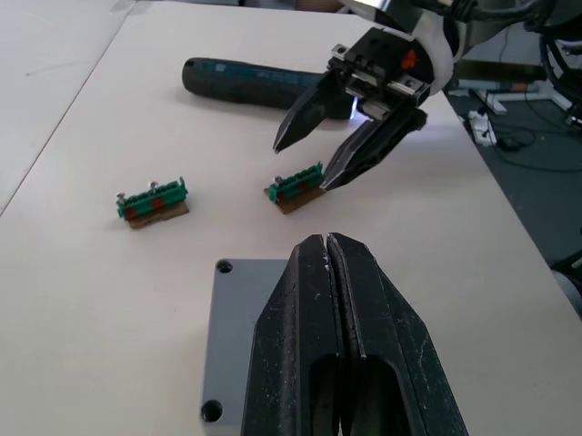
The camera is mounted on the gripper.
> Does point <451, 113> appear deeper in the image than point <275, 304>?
Yes
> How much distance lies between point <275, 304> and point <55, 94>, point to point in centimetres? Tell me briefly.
41.9 centimetres or so.
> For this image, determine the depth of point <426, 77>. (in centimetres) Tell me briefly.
The depth is 24.0 centimetres.
